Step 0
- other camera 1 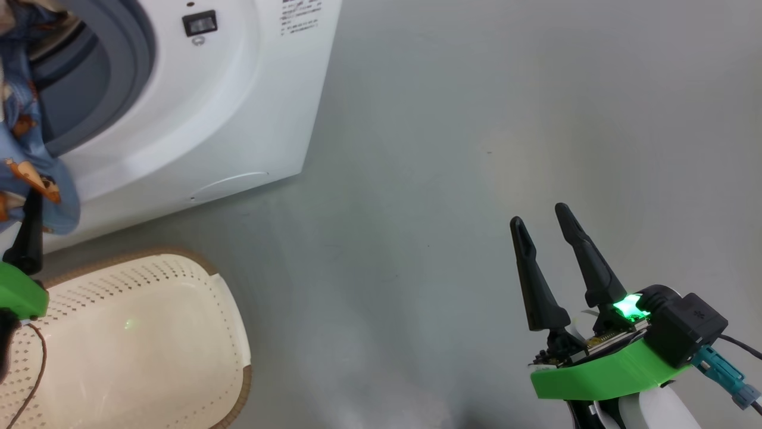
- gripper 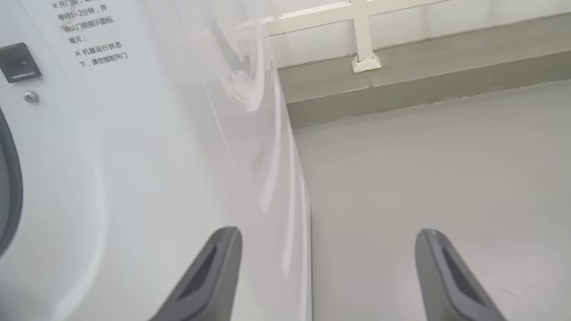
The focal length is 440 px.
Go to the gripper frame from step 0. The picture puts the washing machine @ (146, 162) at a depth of 0.271 m.
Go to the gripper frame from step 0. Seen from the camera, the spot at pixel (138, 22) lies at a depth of 0.225 m.
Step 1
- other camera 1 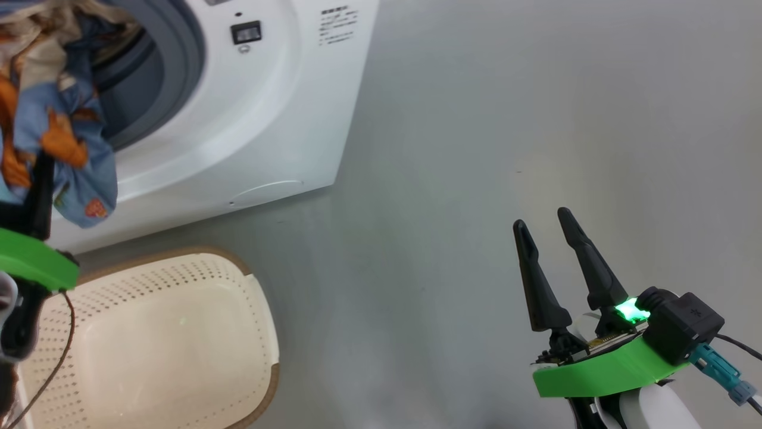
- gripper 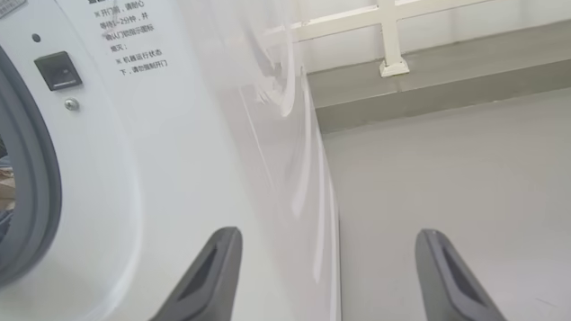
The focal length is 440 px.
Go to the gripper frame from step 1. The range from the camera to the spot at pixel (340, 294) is 0.587 m.
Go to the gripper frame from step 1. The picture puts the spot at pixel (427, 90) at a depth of 0.885 m.
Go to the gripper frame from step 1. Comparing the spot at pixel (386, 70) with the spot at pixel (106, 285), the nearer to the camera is the spot at pixel (106, 285).
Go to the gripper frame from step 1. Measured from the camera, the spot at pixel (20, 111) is 0.281 m away.
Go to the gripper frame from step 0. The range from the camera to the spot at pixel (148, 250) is 0.313 m.
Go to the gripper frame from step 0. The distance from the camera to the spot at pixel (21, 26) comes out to 0.247 m.
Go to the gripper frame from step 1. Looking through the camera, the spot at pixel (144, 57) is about 0.235 m away.
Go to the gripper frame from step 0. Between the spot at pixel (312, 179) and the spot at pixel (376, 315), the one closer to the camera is the spot at pixel (376, 315).
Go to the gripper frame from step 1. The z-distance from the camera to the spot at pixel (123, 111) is 0.255 m.
